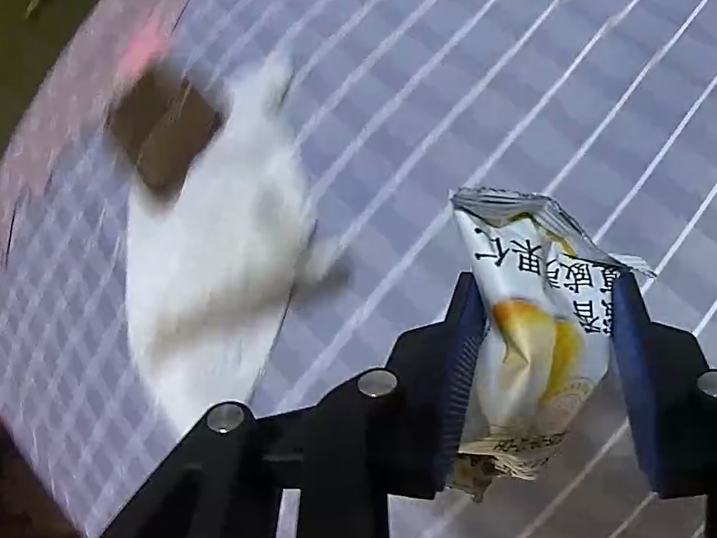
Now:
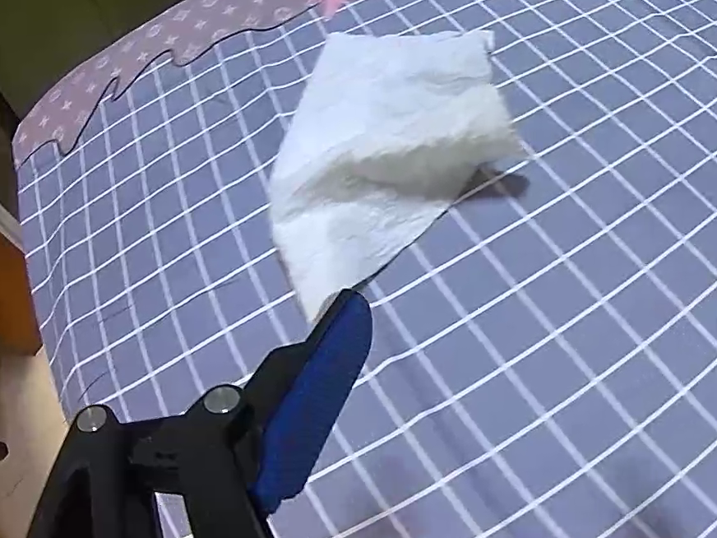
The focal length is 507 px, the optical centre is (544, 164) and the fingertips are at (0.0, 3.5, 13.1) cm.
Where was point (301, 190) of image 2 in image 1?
[148, 349]
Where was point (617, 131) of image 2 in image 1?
[450, 150]
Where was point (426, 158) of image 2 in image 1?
[227, 297]
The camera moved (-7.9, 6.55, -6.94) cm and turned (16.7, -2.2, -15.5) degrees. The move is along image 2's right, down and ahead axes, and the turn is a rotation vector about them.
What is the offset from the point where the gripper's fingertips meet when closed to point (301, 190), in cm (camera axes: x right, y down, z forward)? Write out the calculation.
In image 1: (148, 349)
Lens distortion: too large to triangulate
Depth ≈ 21.9 cm
Right of the camera ≈ -11.5 cm
Down from the camera ≈ 1.2 cm
Offset = (right, down, depth) − fingertips = (-11.5, 1.2, 21.9) − (0.0, 3.5, 13.1) = (-11.5, -2.3, 8.8) cm
Between the fingers? no
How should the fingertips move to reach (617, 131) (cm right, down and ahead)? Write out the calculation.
In image 1: (450, 150)
Lens distortion: small
Without the rotation = (450, 150) rotated by (-16.7, 2.2, 15.5) degrees = (455, 276)
Disparity in x = 455 − 617 = -162 px
Pixels from centre = 455 − 544 = -89 px
Depth = (focal length × move right − pixels from centre × move ahead) ÷ disparity = (507 × (-7.9) − (-89) × (-6.94)) ÷ (-162) = (-4005.3 − 617.66) ÷ (-162) = -4622.96 ÷ (-162) = 28.5 cm
Right of the camera = (x − centre x) × depth ÷ focal length = (617 − 544) × 28.5 ÷ 507 = 4.1 cm
Down from the camera = (y − centre y) × depth ÷ focal length = (131 − 164) × 28.5 ÷ 507 = -1.9 cm
Offset = (right, down, depth) − fingertips = (4.1, -1.9, 28.5) − (0.0, 3.5, 13.1) = (4.1, -5.4, 15.4) cm
Between the fingers? no
